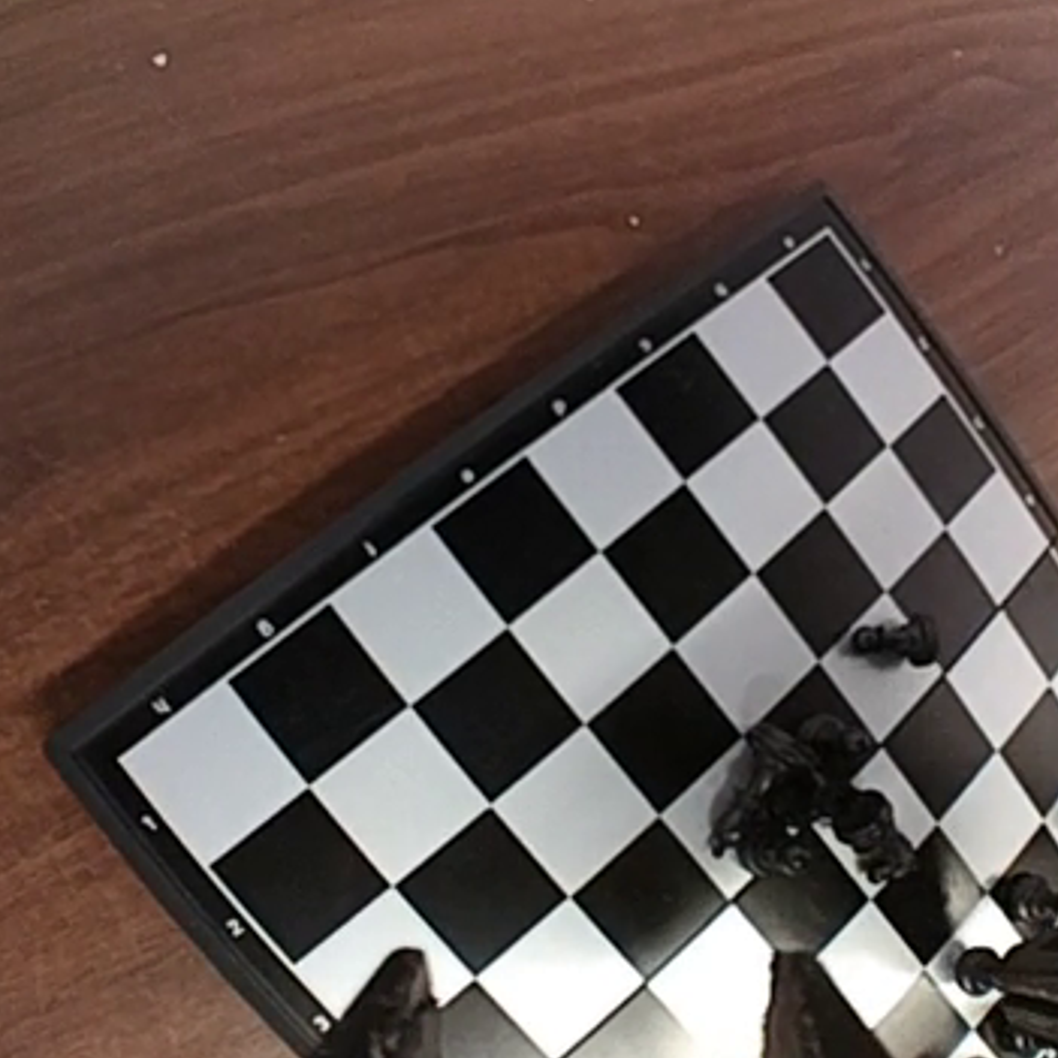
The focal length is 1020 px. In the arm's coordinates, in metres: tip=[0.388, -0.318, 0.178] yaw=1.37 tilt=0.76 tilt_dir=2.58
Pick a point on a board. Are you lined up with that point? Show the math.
Board: at (450, 743)
Going straight down, the gripper lands at: (406, 853)
Error right in the picture ≈ 0.010 m
Error up in the picture ≈ 0.027 m
Picture right, in the arm's axes = (cos(yaw), sin(yaw)) = (cos(1.37), sin(1.37)) = (0.199, 0.980)
Picture up, in the arm's axes = (-sin(yaw), cos(yaw)) = (-0.980, 0.199)
Move = error right * picture right + error up * picture up = 0.010 * (0.199, 0.980) + 0.027 * (-0.980, 0.199) = (-0.024, 0.015) m
Target = tip + move = (0.388, -0.318) + (-0.024, 0.015) = (0.364, -0.303) m
Length of the move = sqrt((-0.024)^2 + 0.015^2) = 0.028 m
Lined up (within 0.02 m)? 0.028 >= 0.02, so no
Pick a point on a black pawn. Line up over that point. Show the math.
Black pawn: at (911, 640)
Going straight down, the gripper lands at: (406, 853)
Error right in the picture ≈ 0.145 m
Error up in the picture ≈ 0.056 m
Picture right, in the arm's axes = (cos(yaw), sin(yaw)) = (cos(1.37), sin(1.37)) = (0.199, 0.980)
Picture up, in the arm's axes = (-sin(yaw), cos(yaw)) = (-0.980, 0.199)
Move = error right * picture right + error up * picture up = 0.145 * (0.199, 0.980) + 0.056 * (-0.980, 0.199) = (-0.026, 0.153) m
Target = tip + move = (0.388, -0.318) + (-0.026, 0.153) = (0.362, -0.165) m
Length of the move = sqrt((-0.026)^2 + 0.153^2) = 0.155 m
Lined up to begin with (within 0.02 m)? 0.155 >= 0.02, so no
